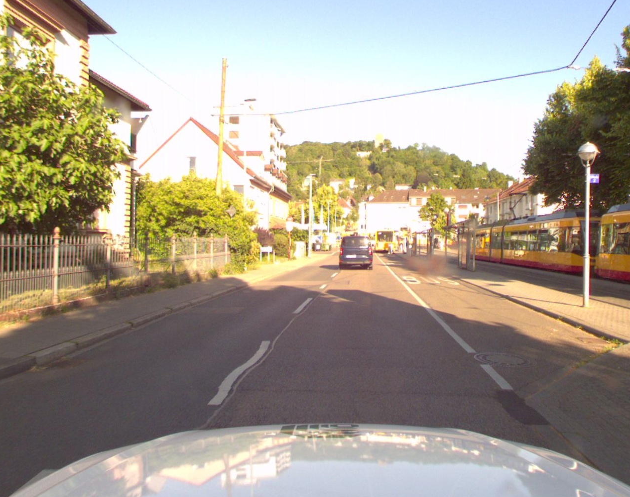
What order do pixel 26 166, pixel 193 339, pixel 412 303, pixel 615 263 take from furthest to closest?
pixel 615 263
pixel 412 303
pixel 26 166
pixel 193 339

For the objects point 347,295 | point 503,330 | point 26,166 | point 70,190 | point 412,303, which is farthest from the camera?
point 347,295

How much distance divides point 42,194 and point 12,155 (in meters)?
0.88

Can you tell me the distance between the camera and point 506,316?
1034 centimetres

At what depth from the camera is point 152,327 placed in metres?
9.46

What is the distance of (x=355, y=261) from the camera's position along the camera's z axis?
27217mm

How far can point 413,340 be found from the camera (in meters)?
7.73

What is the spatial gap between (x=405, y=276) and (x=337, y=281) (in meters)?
4.69

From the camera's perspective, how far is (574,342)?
7.70m

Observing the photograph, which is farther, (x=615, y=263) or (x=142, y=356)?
(x=615, y=263)

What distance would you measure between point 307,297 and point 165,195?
12.3 m

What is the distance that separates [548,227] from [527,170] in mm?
13396

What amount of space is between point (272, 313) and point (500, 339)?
4991 millimetres

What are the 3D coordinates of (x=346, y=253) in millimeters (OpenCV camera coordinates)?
(1736, 304, 27287)

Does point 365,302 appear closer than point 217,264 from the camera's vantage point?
Yes

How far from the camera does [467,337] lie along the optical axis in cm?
794

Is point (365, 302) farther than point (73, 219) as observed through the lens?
Yes

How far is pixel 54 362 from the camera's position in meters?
6.94

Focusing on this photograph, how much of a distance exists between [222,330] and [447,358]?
4.17m

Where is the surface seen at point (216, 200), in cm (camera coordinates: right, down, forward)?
(-459, -221, 2235)

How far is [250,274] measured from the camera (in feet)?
74.4

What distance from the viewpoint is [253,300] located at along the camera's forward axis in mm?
13667

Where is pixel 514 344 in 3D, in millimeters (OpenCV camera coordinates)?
(3053, 1442, 7404)
